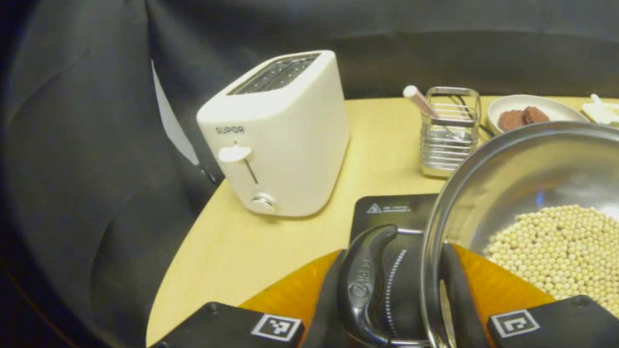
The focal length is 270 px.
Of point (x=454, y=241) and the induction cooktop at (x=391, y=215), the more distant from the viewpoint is the induction cooktop at (x=391, y=215).
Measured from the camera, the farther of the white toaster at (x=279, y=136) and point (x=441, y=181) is point (x=441, y=181).
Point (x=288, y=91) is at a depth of 0.250 meters.
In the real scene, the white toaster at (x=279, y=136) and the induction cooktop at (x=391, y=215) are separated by 0.138 meters, point to point.
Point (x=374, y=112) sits 0.512 meters from the camera.
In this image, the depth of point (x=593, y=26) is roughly 0.221 meters.
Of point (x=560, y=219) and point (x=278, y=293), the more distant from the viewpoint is point (x=560, y=219).
